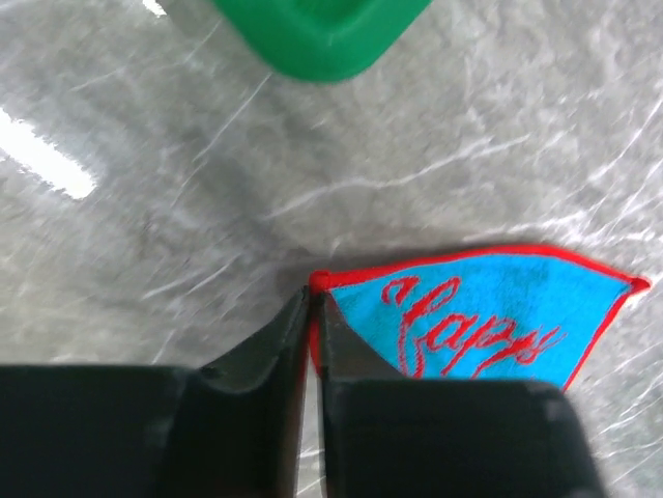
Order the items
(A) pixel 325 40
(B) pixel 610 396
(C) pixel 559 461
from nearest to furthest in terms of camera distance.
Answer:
1. (C) pixel 559 461
2. (A) pixel 325 40
3. (B) pixel 610 396

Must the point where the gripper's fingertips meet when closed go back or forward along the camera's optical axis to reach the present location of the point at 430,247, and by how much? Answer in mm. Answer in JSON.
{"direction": "forward", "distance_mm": 50}

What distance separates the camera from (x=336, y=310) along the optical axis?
0.123 meters

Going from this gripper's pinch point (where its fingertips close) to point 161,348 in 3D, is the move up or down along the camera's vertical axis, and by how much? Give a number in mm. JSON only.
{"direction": "down", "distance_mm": 23}

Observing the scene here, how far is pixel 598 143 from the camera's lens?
210 mm

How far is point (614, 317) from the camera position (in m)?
0.285

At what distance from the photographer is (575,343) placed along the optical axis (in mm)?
276

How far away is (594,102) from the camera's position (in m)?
0.198

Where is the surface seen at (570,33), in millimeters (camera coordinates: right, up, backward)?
(106, 96, -177)

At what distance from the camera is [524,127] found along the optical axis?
0.189 metres

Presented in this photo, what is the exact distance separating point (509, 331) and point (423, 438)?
23.8cm

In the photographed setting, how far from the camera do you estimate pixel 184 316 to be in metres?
0.169

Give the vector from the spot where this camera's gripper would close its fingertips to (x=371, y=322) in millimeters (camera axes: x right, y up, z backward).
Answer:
(27, -18, -55)

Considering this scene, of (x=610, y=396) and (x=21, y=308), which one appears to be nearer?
(x=21, y=308)

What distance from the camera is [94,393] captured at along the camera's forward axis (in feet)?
0.107

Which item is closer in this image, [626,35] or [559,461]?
[559,461]

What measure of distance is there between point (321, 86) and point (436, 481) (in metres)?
0.144

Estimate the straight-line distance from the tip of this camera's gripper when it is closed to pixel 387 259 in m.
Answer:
0.057

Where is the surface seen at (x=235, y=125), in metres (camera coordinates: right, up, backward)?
(-0.034, 0.045, -0.145)

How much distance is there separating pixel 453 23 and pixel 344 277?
11.3 cm

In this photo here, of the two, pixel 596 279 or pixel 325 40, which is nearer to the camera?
pixel 325 40

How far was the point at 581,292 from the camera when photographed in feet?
0.832

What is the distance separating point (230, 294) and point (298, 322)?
6.8cm

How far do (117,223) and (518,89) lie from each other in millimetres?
176

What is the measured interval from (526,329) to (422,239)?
0.109 m

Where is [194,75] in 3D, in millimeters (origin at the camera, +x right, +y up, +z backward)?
(-45, 59, -134)

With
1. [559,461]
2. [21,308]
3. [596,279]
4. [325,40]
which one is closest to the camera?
[559,461]
